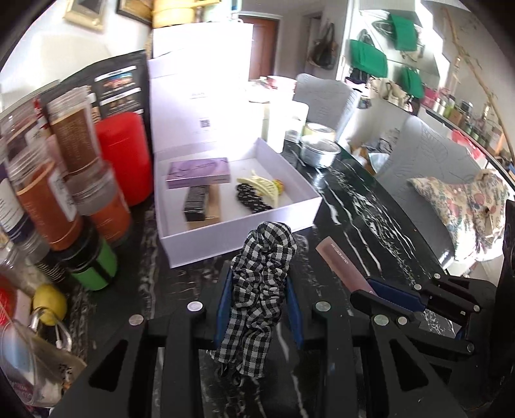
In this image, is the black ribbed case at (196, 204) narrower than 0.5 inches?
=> no
